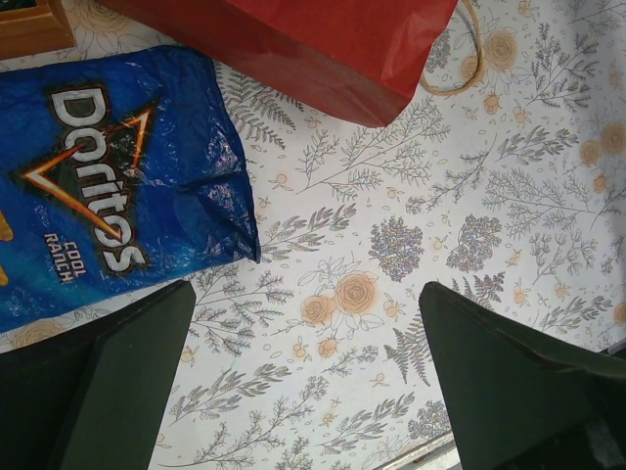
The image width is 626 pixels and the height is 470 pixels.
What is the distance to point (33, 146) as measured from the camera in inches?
10.05

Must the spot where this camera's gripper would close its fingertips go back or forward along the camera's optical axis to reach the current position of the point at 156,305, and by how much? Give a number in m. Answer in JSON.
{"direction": "back", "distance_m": 0.035}

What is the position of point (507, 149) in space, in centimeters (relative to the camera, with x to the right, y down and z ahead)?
(20.2, -9.6, 39.7)

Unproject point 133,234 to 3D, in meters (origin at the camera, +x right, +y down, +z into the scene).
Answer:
(-0.133, -0.004, 0.276)

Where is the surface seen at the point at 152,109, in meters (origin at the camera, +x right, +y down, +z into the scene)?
(-0.123, -0.099, 0.285)

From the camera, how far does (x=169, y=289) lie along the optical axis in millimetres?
130

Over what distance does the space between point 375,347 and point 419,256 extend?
0.327 feet

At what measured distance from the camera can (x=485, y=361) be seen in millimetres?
96

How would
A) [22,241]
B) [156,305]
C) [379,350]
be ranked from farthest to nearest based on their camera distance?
[379,350] → [22,241] → [156,305]

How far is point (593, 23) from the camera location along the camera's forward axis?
16.34 inches

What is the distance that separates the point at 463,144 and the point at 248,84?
21.7 cm

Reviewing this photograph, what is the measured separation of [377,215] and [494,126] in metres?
0.160

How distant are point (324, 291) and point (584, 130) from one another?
0.348 meters

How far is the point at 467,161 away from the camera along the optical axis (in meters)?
0.384

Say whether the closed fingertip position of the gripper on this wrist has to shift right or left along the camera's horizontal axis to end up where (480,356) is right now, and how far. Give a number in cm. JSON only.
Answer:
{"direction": "right", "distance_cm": 4.7}

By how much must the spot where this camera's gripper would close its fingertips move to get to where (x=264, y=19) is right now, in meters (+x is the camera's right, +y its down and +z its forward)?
(-0.021, -0.125, 0.033)

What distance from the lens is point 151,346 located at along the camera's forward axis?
11.1 cm

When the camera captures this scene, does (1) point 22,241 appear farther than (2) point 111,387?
Yes

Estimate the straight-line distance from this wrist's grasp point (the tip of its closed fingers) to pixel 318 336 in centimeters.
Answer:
21.8

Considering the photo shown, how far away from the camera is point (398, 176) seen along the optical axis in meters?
0.365

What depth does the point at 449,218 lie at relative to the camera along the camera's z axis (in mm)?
384

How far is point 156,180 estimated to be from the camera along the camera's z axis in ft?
0.943

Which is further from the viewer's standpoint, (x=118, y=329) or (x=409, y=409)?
(x=409, y=409)

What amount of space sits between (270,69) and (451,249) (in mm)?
251

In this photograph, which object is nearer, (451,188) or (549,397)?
(549,397)

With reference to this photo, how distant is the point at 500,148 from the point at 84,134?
37.9 centimetres

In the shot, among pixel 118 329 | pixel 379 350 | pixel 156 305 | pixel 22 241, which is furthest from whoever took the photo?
pixel 379 350
